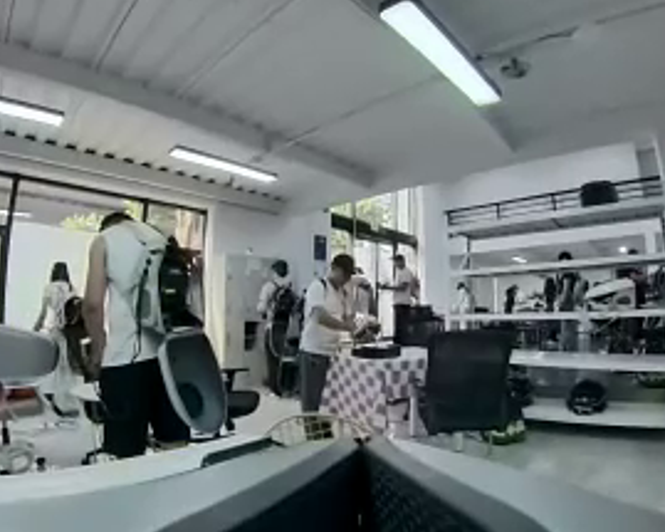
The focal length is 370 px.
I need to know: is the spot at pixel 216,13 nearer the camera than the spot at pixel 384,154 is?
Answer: Yes
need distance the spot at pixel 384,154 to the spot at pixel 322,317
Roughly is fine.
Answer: About 7 feet
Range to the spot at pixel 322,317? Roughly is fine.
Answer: About 9 feet
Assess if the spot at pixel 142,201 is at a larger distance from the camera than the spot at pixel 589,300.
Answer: Yes
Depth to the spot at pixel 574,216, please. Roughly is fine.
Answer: About 9 feet
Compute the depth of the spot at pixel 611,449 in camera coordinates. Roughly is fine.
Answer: About 7 feet
